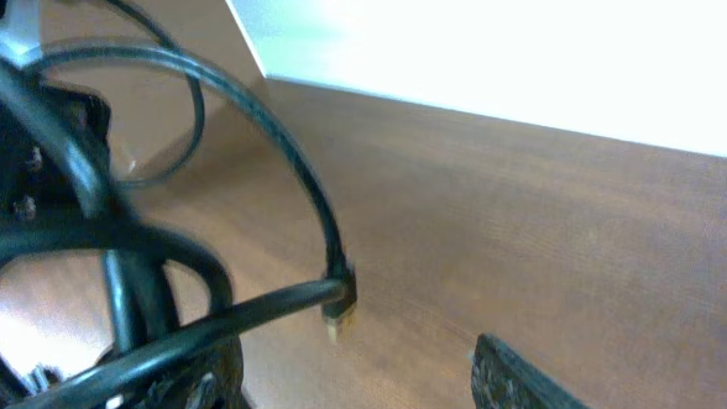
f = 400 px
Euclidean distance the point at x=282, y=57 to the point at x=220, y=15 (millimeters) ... 174
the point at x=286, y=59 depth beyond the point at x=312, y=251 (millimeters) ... 398
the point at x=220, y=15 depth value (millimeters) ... 968
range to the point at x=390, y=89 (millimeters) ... 835
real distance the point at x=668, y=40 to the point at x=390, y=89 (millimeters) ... 476
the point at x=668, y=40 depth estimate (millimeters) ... 474
